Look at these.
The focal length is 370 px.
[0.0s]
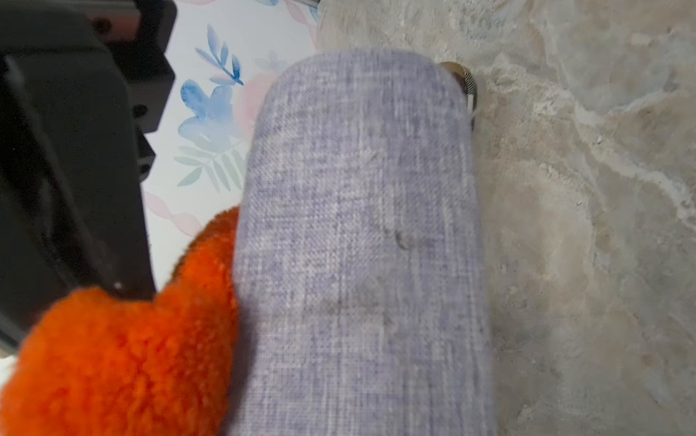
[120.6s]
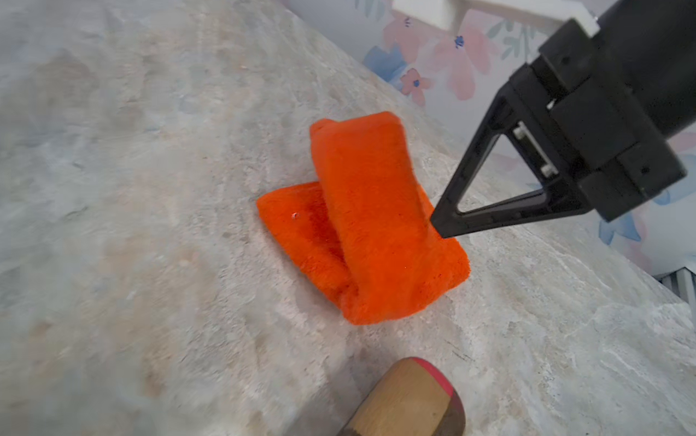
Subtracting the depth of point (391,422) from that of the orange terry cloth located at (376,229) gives 5.3cm.
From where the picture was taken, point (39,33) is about 30.7cm away.
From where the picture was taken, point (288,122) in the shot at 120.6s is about 34.9cm away.
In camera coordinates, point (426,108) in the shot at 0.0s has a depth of 9.3cm.
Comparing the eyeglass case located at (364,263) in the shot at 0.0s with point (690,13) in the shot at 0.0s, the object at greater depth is point (690,13) in the shot at 0.0s.
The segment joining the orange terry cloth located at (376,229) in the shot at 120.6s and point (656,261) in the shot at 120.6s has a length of 46.4cm.
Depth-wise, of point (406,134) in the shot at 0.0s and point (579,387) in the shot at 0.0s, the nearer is point (406,134) in the shot at 0.0s.
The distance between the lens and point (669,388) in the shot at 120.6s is 33.5cm.
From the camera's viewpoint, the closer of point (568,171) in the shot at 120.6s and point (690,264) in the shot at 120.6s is point (568,171) in the shot at 120.6s.
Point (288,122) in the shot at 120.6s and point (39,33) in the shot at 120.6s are 19.9cm apart.
